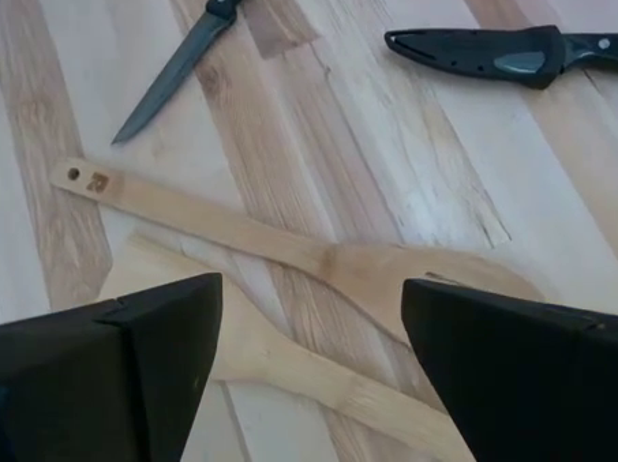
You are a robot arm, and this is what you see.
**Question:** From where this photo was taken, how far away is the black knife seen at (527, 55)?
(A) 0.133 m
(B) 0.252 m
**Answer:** B

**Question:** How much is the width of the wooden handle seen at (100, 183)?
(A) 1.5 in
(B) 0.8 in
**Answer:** B

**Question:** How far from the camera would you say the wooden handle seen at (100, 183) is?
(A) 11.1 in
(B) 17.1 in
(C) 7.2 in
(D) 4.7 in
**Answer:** A

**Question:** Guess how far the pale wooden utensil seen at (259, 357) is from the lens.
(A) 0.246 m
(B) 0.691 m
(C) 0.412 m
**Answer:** A

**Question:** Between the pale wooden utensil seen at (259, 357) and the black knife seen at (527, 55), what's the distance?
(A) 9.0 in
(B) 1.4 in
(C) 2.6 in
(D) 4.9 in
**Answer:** A

